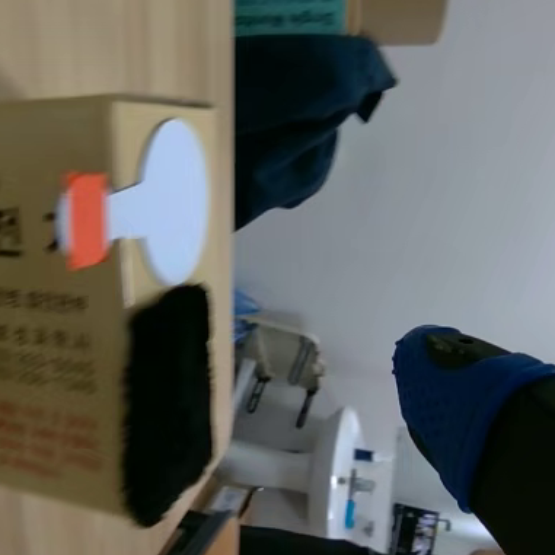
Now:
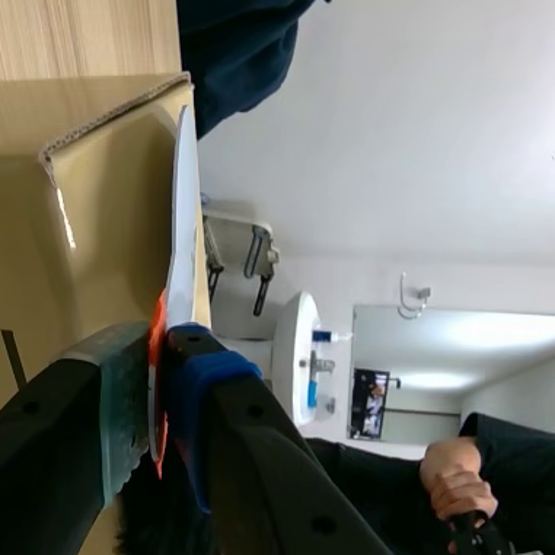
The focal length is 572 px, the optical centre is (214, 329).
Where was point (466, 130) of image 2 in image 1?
[508, 259]
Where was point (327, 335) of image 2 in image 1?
[368, 454]
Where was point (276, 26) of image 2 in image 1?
[317, 135]
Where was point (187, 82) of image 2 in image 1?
[211, 108]
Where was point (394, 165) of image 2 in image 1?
[439, 288]
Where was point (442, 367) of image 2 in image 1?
hidden
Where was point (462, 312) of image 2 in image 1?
hidden
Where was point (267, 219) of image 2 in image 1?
[314, 331]
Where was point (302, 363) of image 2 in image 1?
[341, 480]
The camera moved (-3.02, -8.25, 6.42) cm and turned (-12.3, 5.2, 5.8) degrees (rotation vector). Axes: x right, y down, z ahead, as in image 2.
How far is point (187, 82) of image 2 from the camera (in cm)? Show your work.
Match in image 1: (211, 108)
Lens distortion: small
Without the rotation = (211, 108) rotated by (12.3, -5.2, -5.8) degrees = (123, -46)
Parallax in y = -46 - 82 = -128 px
Pixels from centre = -46 - 329 = -375 px
Depth = (focal length * move down - pixels from centre * move ahead) / parallax = (572 * (-8.25) - (-375) * 6.42) / (-128) = (-4719 - (-2407.5)) / (-128) = -2311.5 / (-128) = 18.1 cm
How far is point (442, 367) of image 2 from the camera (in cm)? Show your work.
Match in image 1: hidden, so can't triangulate
Depth ~ 275.7 cm
